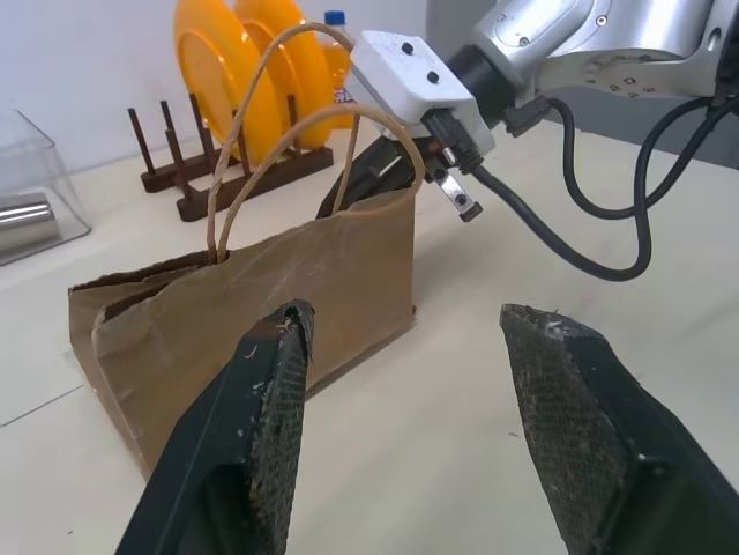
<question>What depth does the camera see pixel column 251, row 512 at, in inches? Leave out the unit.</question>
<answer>2.4</answer>
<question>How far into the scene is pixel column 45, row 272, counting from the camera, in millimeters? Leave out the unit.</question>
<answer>413</answer>
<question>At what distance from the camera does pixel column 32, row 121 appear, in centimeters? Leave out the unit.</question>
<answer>53.6</answer>
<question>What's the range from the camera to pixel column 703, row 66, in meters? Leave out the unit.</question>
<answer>0.218</answer>
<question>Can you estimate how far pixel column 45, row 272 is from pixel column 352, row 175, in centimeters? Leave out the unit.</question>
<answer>32.0</answer>
